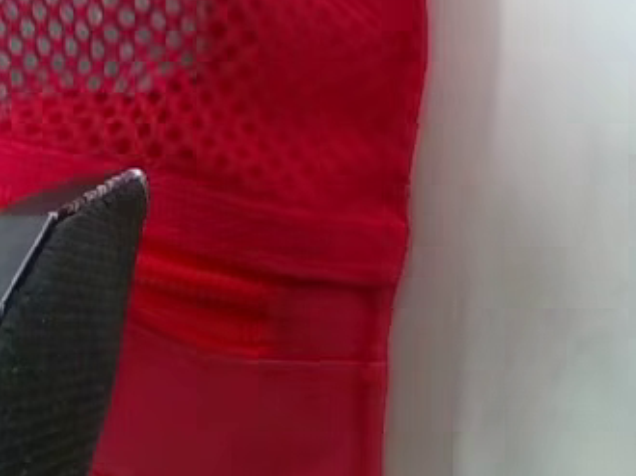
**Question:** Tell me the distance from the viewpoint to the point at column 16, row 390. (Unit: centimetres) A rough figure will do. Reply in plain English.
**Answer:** The depth of the point at column 16, row 390 is 6 cm.

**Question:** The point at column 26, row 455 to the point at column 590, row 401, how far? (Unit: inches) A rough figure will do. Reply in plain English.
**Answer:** The point at column 26, row 455 and the point at column 590, row 401 sit about 3 in from each other.

